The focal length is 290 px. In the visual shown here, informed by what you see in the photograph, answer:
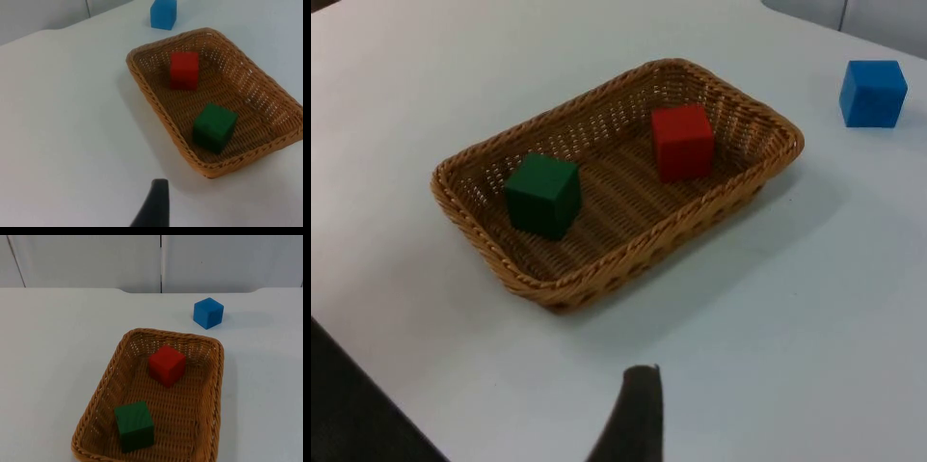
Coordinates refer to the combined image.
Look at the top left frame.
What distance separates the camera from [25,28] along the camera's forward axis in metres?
0.693

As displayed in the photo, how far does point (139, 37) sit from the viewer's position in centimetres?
67.9

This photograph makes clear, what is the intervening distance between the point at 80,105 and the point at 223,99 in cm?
26.4

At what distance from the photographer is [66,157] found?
0.471 meters

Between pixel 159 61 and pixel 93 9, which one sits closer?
pixel 159 61

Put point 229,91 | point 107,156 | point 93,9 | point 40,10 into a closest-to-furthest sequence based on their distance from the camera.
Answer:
1. point 107,156
2. point 229,91
3. point 40,10
4. point 93,9

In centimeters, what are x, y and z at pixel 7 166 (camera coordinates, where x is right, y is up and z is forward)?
(-23.1, -7.6, 46.6)

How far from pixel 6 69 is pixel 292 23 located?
650 millimetres

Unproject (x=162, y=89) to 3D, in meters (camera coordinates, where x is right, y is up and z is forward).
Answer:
(0.017, 0.056, 0.551)

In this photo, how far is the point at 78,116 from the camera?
529mm

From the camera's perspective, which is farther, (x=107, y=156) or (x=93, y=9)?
(x=93, y=9)

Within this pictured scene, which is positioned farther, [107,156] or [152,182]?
[107,156]

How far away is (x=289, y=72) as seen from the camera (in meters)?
0.575

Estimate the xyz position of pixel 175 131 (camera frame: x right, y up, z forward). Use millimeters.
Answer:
(32, -18, 419)

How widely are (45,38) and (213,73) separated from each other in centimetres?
40.5

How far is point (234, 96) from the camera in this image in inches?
20.97

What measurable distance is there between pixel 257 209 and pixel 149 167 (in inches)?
6.48

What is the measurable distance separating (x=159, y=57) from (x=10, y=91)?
30.2cm

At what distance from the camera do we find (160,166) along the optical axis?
0.453 m

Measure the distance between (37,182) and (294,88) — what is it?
0.477 metres

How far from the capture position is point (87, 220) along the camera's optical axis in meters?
0.403

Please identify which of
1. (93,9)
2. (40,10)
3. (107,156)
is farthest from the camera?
(93,9)

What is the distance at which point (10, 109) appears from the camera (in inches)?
21.55
